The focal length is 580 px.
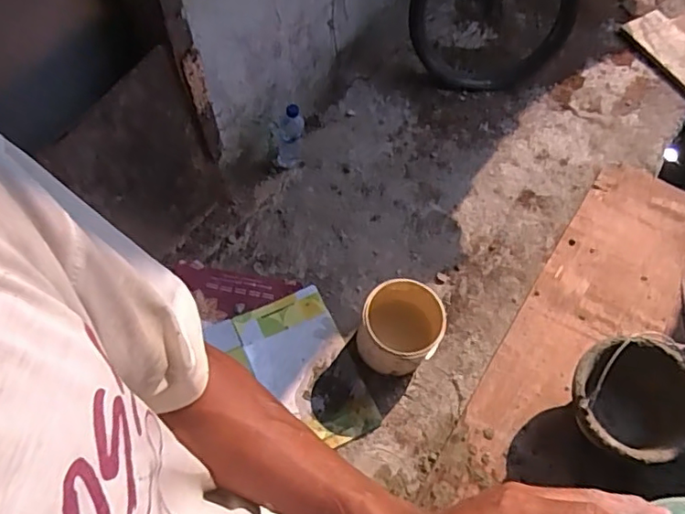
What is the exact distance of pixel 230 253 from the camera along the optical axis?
147.0 centimetres

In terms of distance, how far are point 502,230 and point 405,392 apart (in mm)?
513

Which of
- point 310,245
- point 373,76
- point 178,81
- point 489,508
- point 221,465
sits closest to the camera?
point 489,508

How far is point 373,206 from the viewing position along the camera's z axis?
1.550 metres

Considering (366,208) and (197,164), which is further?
(366,208)

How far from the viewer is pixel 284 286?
1448 millimetres

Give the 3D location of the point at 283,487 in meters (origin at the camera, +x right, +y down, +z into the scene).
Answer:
(-0.039, 0.153, 0.385)

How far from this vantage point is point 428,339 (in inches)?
48.35

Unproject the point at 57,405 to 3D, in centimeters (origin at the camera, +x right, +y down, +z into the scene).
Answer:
(-11.3, 5.9, 22.9)

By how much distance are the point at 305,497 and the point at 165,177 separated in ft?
3.250

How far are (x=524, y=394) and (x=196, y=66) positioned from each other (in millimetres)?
1012

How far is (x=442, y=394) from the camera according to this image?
135.1 centimetres

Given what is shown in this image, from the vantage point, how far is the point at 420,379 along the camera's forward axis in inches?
53.70

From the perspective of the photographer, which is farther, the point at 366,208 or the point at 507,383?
the point at 366,208

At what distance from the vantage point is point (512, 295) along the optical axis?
1457 millimetres

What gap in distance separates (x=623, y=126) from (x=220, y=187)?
114.8 centimetres

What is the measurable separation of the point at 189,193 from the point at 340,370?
1.812 ft

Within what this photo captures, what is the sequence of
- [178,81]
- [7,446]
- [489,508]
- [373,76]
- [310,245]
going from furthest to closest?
[373,76] > [310,245] > [178,81] > [489,508] > [7,446]

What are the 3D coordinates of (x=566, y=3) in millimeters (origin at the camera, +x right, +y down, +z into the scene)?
(582, -659, 1505)

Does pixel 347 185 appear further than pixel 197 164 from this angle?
Yes

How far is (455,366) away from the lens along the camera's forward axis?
1382mm

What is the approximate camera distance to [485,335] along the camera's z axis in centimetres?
141.3

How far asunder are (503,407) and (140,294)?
113.2 cm
